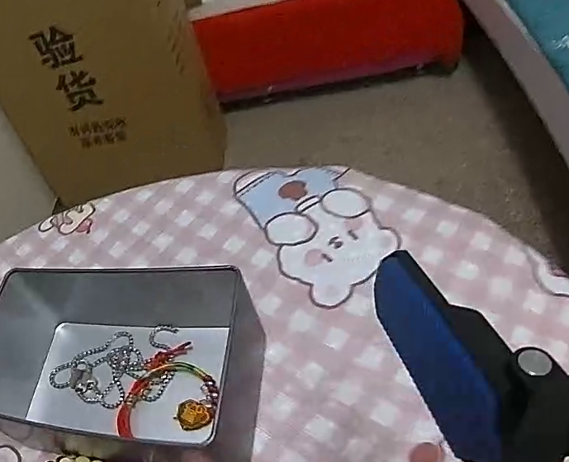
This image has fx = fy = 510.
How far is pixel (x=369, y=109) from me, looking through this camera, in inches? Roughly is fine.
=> 58 inches
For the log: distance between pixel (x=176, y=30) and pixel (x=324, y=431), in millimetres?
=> 1050 millimetres
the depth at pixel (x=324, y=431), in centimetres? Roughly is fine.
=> 26 centimetres
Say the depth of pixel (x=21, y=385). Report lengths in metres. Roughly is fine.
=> 0.28 metres
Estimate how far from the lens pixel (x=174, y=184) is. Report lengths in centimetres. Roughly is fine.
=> 39 centimetres
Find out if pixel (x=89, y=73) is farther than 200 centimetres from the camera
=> no
